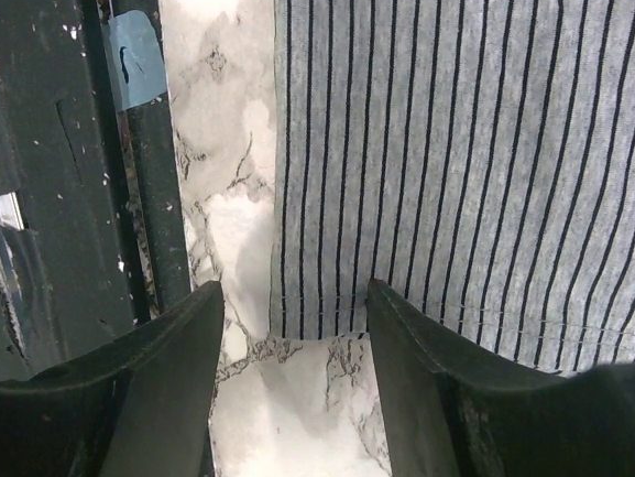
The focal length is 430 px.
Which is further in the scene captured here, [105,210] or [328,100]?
[105,210]

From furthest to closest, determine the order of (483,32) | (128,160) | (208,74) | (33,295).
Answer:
1. (33,295)
2. (128,160)
3. (208,74)
4. (483,32)

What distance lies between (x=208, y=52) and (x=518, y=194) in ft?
0.354

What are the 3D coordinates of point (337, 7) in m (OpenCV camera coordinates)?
(0.006, -0.068, 0.126)

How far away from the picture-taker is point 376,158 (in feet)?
0.452

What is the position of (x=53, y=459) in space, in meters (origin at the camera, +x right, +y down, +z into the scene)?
(-0.035, 0.030, 0.057)

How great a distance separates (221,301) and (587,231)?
0.117m

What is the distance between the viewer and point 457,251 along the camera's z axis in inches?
5.58

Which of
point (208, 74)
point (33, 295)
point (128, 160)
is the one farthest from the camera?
point (33, 295)

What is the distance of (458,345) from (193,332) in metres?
0.064

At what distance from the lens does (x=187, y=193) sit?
15.7 centimetres

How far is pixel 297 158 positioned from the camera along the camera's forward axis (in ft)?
0.467

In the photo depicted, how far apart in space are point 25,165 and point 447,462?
0.606 ft

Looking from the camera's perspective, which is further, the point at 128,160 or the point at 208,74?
the point at 128,160

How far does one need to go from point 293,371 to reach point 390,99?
0.109 metres

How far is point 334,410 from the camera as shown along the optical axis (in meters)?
0.175

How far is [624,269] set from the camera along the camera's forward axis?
5.19 inches

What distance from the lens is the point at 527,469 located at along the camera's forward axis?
4.7 centimetres

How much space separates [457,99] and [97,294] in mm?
163

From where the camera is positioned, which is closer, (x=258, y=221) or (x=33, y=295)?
(x=258, y=221)

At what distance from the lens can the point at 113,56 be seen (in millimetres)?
162

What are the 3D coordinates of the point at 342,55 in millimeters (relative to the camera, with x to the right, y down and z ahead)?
(8, -55, 130)

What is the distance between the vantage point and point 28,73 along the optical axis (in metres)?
0.157
